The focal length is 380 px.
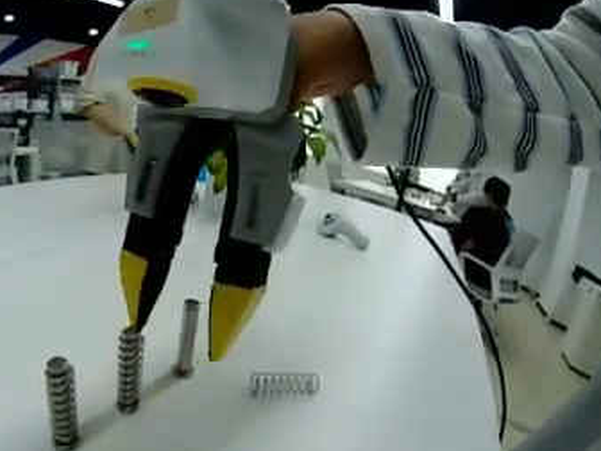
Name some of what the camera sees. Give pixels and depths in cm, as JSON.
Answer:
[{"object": "loose spring", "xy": [283, 385], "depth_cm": 26.4}, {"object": "end pin", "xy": [61, 403], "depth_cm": 14.2}]

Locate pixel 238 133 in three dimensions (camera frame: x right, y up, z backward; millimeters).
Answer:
(-27, 44, -176)

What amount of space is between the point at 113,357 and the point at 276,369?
0.132 meters

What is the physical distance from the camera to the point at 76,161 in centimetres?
247.7

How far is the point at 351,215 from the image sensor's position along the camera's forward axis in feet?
4.223

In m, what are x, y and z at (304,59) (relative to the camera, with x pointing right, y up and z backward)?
(0.007, 0.082, -0.176)

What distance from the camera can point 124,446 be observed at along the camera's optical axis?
0.168 m

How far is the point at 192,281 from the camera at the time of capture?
0.431 meters

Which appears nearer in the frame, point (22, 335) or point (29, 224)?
point (22, 335)

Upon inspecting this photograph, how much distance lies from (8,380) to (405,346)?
0.383m

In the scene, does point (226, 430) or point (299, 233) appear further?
point (299, 233)

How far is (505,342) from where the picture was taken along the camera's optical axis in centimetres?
276.1

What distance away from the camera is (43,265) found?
1.255ft

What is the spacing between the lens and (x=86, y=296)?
33.2cm

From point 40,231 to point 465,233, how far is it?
9.845 ft

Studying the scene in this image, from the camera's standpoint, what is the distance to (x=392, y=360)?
359 mm

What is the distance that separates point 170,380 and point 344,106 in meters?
0.223

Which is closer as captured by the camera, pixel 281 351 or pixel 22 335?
pixel 22 335
